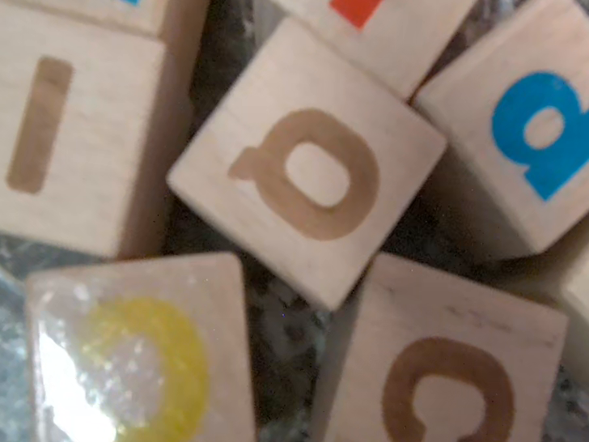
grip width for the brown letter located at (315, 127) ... 0.018 meters
